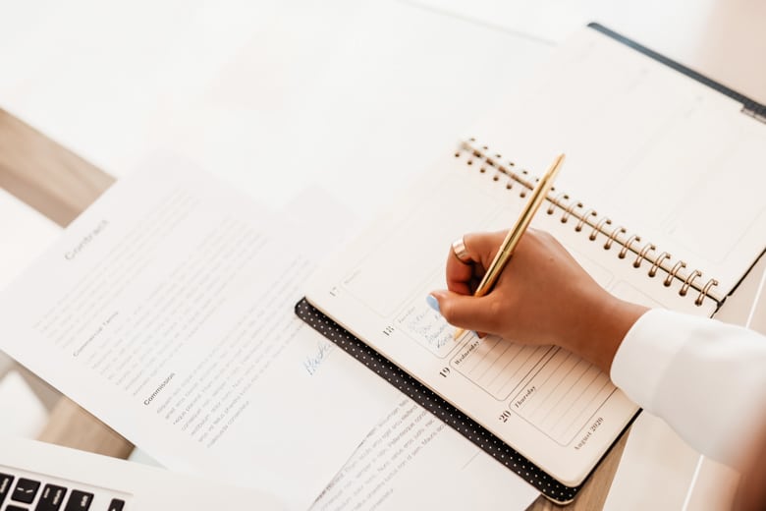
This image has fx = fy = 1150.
| 3D dist the spiral wire binding at (594, 223) to the gold pen at (516, 233) | 0.101 meters |
| distance from camera to the spiral wire binding | 0.755 meters |
| point (590, 137) ↔ point (141, 375) distance | 0.345 meters |
| farther object (the gold pen | point (590, 137)) | point (590, 137) |
| depth of point (141, 375) | 0.729 meters |
| estimated depth of point (324, 392) | 0.720 meters |
